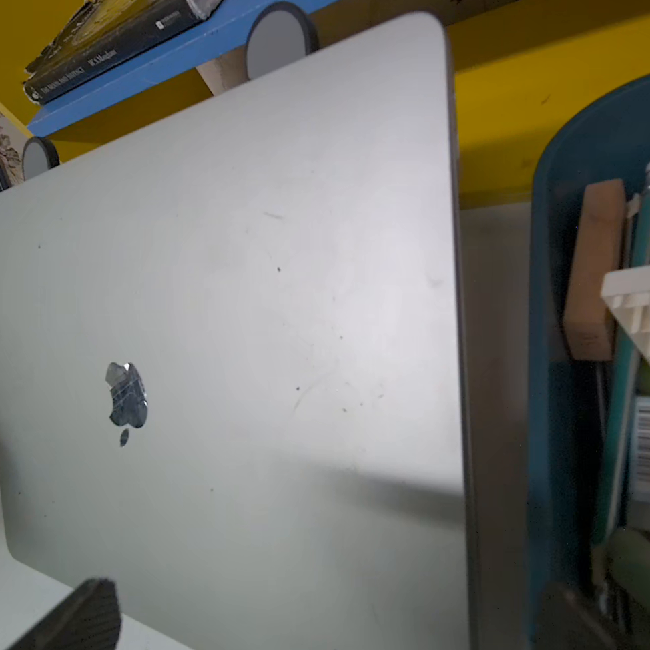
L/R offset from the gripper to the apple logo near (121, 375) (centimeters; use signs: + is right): -8.8
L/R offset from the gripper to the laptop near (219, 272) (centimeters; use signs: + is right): -3.6
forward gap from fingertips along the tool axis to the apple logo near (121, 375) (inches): 4.5
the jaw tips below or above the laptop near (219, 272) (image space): below
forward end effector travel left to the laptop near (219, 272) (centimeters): 9.7
